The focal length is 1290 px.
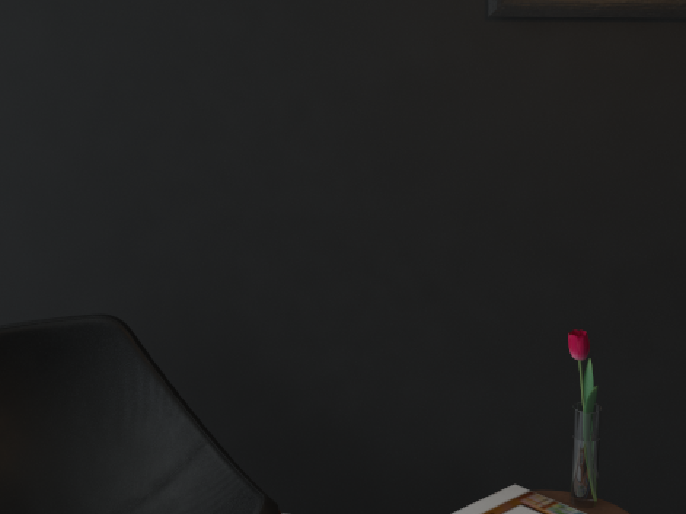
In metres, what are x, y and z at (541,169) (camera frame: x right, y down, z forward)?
(0.43, -0.19, 2.85)

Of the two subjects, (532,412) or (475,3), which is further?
(532,412)

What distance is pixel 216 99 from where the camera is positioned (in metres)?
2.98

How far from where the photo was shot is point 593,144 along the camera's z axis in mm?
2811

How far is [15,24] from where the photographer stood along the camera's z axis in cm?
305

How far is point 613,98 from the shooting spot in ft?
9.11

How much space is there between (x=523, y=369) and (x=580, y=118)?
59 centimetres

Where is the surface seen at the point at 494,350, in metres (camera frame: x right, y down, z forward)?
(0.35, 0.21, 2.99)

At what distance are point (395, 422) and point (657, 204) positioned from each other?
803 mm

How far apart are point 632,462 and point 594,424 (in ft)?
1.83

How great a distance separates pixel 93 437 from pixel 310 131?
2.77ft

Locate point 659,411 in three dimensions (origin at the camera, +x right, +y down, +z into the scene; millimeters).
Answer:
(705, 344, 2936)

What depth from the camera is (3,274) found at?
3.24 m

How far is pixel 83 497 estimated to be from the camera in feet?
9.03

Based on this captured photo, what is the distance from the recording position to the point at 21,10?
304 centimetres

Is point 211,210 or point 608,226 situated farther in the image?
point 211,210

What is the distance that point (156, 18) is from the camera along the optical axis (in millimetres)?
2964

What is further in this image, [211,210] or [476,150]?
[211,210]

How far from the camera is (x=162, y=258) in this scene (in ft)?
10.2

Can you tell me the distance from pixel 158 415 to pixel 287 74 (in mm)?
821

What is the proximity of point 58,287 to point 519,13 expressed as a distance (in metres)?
1.33
